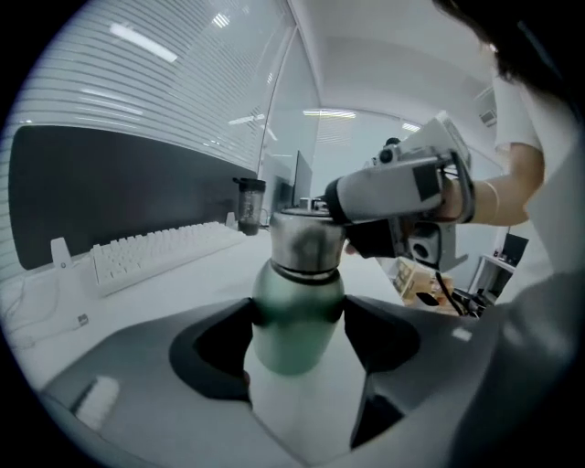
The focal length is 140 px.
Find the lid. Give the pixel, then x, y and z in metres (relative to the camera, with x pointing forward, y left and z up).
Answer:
(306, 240), at (0.083, -0.008, -0.005)

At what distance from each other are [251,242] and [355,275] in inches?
11.63

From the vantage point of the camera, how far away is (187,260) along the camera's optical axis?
8.73 inches

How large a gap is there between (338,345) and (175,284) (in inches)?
9.33

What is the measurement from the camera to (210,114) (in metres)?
0.333

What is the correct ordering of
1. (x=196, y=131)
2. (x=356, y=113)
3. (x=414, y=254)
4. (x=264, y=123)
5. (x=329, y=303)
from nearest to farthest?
1. (x=329, y=303)
2. (x=414, y=254)
3. (x=196, y=131)
4. (x=264, y=123)
5. (x=356, y=113)

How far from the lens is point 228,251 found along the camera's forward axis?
0.309 metres

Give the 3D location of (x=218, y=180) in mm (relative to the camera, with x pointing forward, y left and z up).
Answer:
(420, 259, 179)

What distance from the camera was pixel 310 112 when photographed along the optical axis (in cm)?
119.7

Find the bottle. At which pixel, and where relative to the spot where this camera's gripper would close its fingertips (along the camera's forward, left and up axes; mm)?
(295, 314), offset (-25, 7, -3)

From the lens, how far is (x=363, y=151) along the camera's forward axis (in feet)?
5.008

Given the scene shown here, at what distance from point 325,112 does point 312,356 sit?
233.0cm

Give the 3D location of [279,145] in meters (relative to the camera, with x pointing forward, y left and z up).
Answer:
(0.811, 0.094, 0.570)

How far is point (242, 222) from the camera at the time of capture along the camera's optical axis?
44.5cm

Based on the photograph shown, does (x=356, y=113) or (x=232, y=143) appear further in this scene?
(x=356, y=113)

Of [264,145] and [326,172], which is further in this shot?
[326,172]

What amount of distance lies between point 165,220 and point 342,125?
2.124 meters

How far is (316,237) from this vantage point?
0.082 m

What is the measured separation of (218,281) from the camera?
0.200 meters
